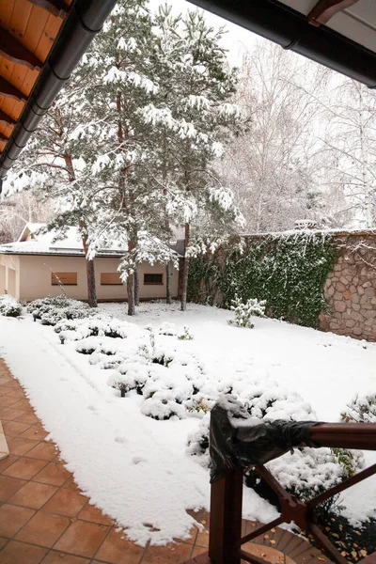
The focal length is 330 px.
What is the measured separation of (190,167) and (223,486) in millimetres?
11295

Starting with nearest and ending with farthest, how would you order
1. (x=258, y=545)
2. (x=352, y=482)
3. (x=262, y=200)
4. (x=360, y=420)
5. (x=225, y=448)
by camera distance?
(x=352, y=482)
(x=225, y=448)
(x=258, y=545)
(x=360, y=420)
(x=262, y=200)

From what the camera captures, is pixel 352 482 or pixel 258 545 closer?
pixel 352 482

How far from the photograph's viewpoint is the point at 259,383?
4.19m

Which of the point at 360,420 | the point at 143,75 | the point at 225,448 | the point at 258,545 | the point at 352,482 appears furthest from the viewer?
the point at 143,75

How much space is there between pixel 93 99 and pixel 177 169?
3.51 metres

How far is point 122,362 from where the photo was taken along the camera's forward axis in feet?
18.1

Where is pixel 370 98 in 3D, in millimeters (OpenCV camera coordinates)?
(5592, -5621, 10148)

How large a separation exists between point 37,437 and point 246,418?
2848 millimetres

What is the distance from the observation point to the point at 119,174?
10406 millimetres

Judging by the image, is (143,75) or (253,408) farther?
(143,75)

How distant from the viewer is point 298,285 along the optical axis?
1043cm

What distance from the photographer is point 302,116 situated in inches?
543

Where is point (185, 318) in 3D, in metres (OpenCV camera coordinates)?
(-0.08, 1.29, 11.82)

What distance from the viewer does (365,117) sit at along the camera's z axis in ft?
33.7

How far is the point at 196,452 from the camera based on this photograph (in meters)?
3.12

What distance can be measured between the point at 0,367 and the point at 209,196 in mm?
8052

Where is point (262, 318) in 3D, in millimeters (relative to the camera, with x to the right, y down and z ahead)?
(2639, 1278, 11719)

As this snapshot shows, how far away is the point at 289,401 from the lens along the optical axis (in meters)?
3.55

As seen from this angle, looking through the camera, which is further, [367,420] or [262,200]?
[262,200]

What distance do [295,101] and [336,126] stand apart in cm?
304

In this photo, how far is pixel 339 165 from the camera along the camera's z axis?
11477 mm

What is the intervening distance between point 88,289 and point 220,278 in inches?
211
